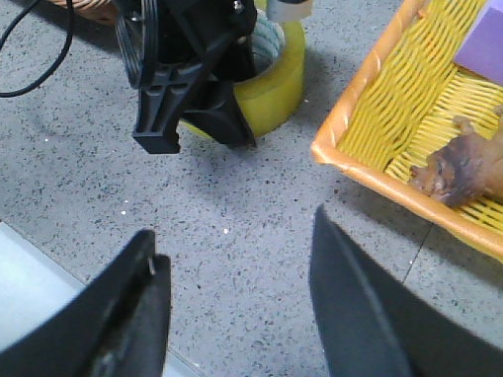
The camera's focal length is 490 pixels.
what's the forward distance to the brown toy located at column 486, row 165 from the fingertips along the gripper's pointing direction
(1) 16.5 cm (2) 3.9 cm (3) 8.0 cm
1
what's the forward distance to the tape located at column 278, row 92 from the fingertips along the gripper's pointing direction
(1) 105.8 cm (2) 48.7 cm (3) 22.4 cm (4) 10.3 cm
3
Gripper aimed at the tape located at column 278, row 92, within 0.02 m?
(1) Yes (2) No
2
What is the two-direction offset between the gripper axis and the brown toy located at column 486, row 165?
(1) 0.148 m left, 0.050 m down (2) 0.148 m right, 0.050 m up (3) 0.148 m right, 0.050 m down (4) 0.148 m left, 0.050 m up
3
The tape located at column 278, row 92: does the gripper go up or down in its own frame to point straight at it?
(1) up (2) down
2
